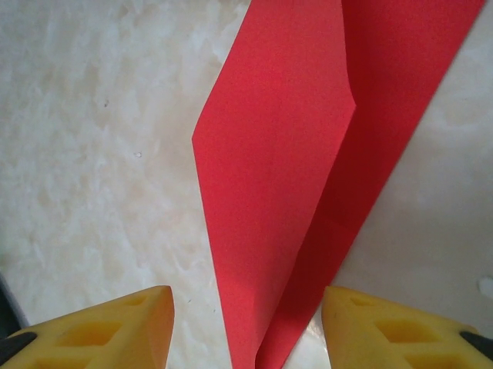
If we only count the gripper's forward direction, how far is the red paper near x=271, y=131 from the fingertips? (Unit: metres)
0.063m
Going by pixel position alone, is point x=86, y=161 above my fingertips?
yes
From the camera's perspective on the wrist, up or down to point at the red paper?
up
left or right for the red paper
right
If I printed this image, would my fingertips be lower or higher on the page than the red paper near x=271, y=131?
lower
